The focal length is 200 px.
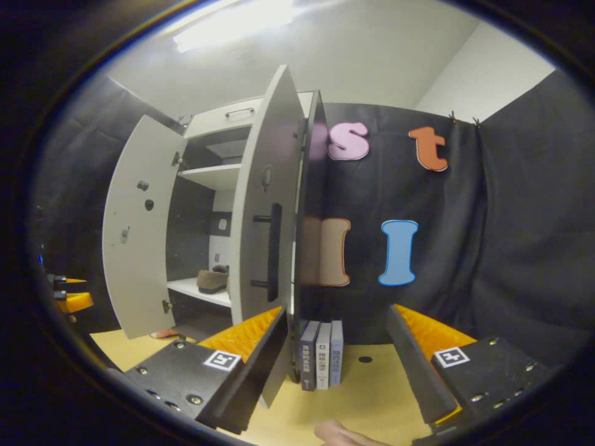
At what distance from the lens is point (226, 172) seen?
64.1cm

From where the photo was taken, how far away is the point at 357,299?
0.780 metres

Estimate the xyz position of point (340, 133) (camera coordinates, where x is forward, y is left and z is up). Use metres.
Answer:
(0.848, -0.187, 0.487)

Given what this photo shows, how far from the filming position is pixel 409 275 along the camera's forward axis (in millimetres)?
725

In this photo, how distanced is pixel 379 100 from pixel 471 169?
1706mm

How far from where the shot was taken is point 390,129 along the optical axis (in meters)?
0.794

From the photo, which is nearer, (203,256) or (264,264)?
(264,264)

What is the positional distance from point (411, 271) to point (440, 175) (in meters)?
0.524

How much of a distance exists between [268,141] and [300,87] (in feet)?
6.694

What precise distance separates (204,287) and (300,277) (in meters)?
0.335

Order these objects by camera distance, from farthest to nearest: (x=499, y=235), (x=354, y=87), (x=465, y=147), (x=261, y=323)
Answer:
1. (x=354, y=87)
2. (x=465, y=147)
3. (x=499, y=235)
4. (x=261, y=323)

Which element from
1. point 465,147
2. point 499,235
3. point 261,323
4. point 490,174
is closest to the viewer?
point 261,323

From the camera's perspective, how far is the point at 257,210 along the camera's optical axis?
0.946 feet

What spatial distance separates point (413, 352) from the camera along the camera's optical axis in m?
0.071

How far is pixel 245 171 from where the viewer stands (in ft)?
0.832

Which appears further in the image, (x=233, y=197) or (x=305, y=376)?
(x=233, y=197)

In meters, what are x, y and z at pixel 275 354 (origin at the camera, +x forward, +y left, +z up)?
(0.107, 0.020, -0.098)

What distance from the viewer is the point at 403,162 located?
765mm

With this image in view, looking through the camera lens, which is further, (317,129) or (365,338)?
(365,338)

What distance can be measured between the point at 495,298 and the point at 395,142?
0.945 meters

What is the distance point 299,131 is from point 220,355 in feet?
1.723

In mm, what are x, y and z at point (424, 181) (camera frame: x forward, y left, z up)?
(738, -553, 219)

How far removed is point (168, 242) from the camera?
2.096ft
